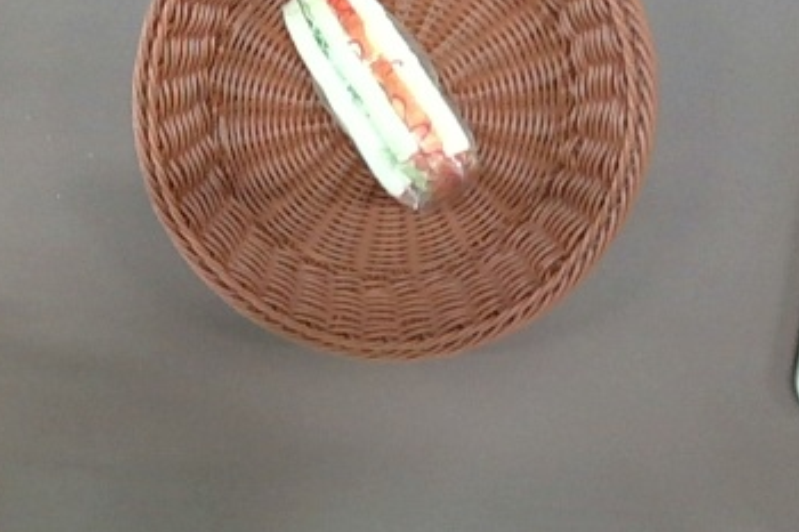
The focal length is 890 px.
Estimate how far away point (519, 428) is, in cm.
61.4
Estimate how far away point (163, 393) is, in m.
0.619
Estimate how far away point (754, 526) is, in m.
0.630
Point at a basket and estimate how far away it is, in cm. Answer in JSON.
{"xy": [220, 172], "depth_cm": 55.2}
